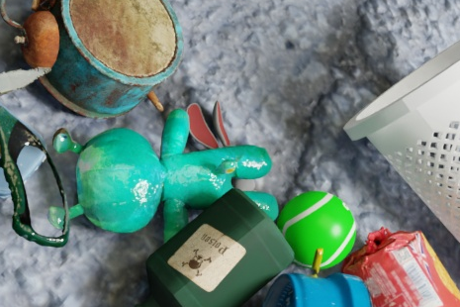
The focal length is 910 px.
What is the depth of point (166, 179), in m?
0.679
